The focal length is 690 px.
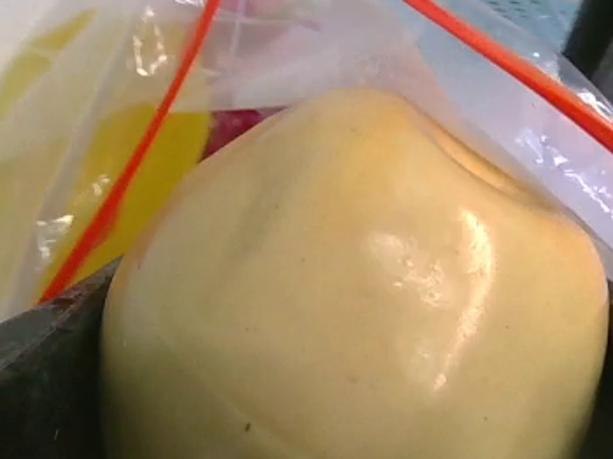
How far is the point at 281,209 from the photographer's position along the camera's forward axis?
0.087m

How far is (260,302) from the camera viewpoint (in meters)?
0.083

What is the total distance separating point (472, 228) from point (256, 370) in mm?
33

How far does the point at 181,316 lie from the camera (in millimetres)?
86

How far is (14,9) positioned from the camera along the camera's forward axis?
8.12 inches

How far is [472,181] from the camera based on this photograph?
0.093 meters

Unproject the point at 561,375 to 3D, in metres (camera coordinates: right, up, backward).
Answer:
(0.033, -0.019, -0.089)

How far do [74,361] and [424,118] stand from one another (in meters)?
0.062

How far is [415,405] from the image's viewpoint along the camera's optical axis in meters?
0.080

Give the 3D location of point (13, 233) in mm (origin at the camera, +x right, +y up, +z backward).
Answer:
(-82, -1, -199)

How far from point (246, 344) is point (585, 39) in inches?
7.21

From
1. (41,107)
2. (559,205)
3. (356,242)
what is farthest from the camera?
(41,107)

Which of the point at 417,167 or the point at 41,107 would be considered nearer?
the point at 417,167

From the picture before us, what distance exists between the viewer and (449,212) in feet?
0.290

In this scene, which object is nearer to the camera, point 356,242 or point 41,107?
point 356,242

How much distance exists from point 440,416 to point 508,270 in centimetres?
2.1

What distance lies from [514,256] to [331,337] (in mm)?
27

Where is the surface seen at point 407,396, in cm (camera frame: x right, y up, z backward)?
(1.2, -1.9, -8.0)

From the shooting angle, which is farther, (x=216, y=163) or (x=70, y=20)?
(x=70, y=20)

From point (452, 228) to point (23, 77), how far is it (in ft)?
0.534

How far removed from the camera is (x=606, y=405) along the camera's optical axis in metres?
0.103

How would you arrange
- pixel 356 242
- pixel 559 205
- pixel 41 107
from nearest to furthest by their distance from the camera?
pixel 356 242
pixel 559 205
pixel 41 107

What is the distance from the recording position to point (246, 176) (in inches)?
3.67
